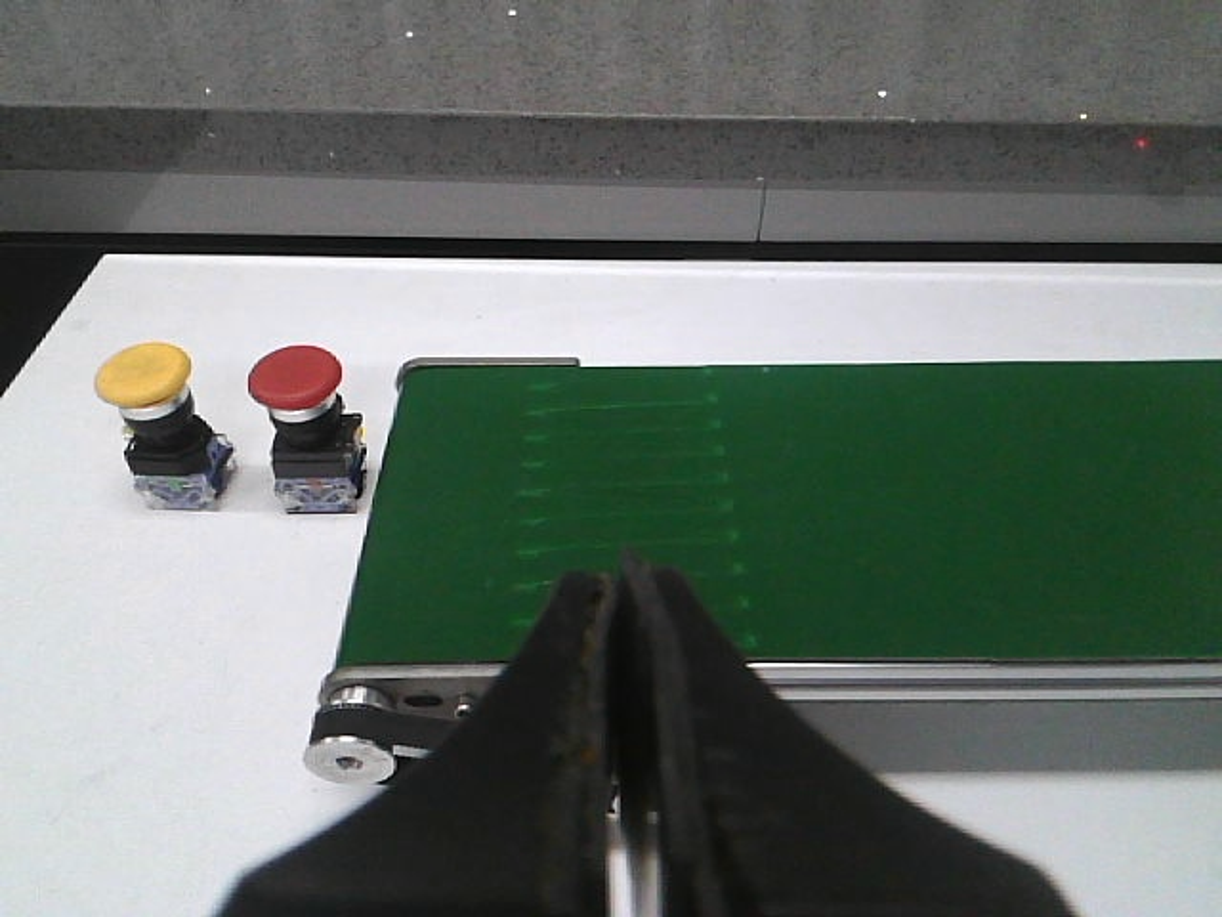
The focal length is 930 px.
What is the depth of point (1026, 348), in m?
0.530
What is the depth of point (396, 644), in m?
0.306
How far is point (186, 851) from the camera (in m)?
0.325
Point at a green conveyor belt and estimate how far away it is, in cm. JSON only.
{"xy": [965, 511], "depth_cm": 34.8}
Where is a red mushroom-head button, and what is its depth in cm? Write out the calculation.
Position in the image: (294, 377)
Edges: (249, 378), (340, 378)
Size in pixels = 340 - 249 = 91 px
Physical size ≈ 3.8 cm
Distance = focal length · physical size / size in pixels = 930 · 3.8 / 91 = 38.8 cm
